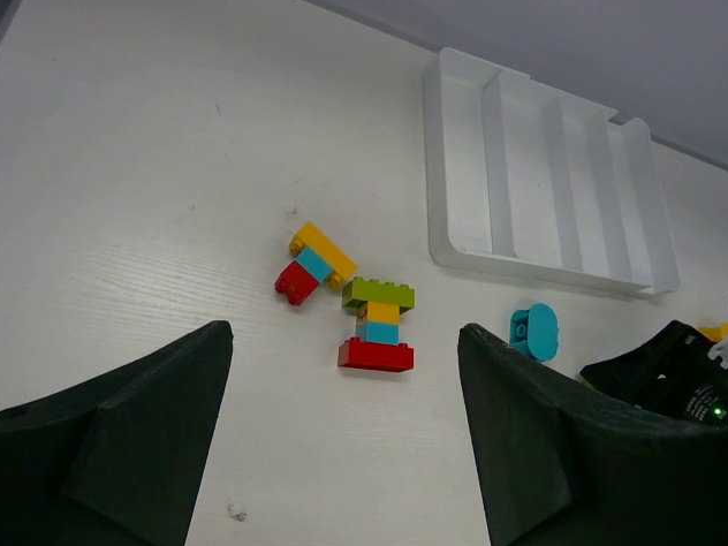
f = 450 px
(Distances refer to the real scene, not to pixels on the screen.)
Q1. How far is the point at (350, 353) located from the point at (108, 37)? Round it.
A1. 39 cm

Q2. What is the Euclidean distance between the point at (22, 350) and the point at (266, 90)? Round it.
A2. 33 cm

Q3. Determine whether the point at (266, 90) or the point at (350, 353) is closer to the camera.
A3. the point at (350, 353)

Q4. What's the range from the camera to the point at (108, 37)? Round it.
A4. 44 cm

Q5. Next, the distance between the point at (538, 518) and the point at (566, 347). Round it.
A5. 48 cm

